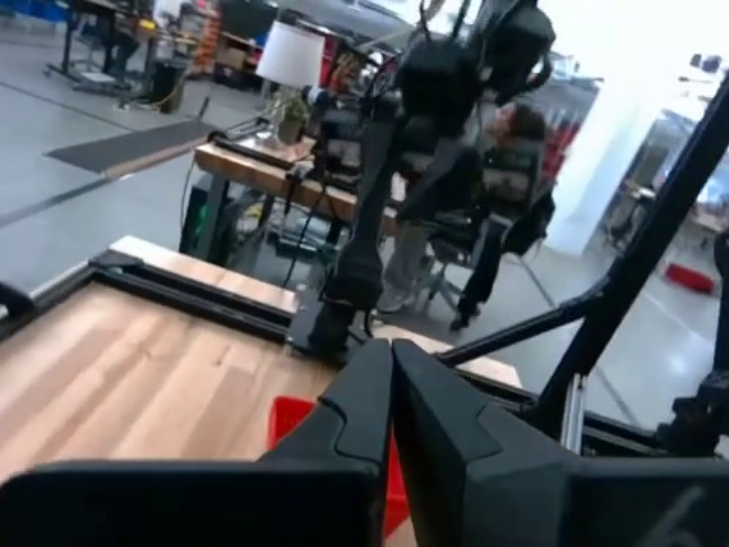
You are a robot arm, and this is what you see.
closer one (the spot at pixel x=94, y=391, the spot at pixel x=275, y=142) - The spot at pixel x=94, y=391.
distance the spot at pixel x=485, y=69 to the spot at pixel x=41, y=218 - 2.80 m.
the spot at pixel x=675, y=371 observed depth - 3.42 m.
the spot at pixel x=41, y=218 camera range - 2.57 m.
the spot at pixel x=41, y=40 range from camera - 5.56 m.
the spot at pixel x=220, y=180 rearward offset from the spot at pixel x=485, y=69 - 1.27 m.
